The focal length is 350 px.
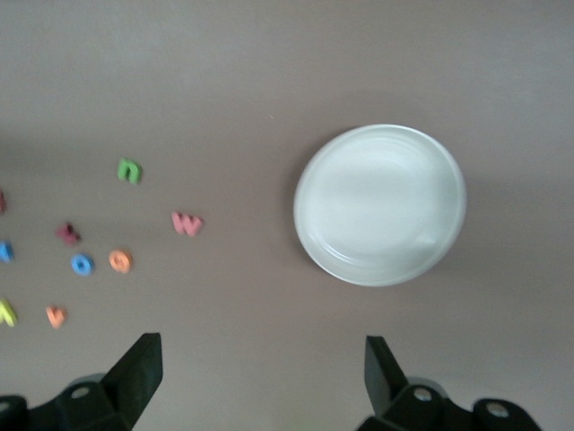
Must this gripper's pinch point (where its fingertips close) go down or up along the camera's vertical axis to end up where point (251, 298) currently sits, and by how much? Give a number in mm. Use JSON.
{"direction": "down", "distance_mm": 53}

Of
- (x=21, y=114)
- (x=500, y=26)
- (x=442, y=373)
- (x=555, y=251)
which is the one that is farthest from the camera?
(x=442, y=373)

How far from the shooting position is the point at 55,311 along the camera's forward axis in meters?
0.49

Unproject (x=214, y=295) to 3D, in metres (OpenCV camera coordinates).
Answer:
(-0.103, 0.109, 0.479)

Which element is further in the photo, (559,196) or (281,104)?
(559,196)

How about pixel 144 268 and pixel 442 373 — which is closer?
pixel 144 268

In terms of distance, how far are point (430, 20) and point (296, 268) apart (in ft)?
1.07

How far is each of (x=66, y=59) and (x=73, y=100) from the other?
0.141 ft

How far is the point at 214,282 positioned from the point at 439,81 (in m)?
0.37

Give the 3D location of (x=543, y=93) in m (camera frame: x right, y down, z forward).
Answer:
(0.286, -0.139, 0.387)

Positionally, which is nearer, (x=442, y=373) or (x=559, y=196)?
(x=559, y=196)

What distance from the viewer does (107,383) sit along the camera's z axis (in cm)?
11.3

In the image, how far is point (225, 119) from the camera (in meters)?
0.40

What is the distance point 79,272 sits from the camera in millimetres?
460

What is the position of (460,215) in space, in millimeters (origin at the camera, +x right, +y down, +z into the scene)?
(203, -2, 409)

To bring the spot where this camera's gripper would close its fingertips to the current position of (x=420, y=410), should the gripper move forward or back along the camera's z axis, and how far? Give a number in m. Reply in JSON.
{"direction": "back", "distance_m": 0.067}

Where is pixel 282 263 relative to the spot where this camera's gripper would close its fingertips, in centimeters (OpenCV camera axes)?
(0.1, 0.2, 29.7)

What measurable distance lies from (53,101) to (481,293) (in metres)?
0.59

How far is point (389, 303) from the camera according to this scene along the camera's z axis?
476 mm

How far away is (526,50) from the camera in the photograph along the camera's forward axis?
14.71 inches

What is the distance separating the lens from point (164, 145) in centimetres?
41.5

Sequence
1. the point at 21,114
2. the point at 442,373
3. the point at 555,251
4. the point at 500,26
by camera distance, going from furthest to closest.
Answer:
the point at 442,373 > the point at 555,251 > the point at 21,114 > the point at 500,26

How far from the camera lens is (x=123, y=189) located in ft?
1.42

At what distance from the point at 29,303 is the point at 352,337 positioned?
0.46 meters

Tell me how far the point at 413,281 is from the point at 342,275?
103 mm

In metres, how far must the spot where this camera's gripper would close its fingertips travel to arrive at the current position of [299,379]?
0.40

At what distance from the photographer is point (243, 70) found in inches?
15.21
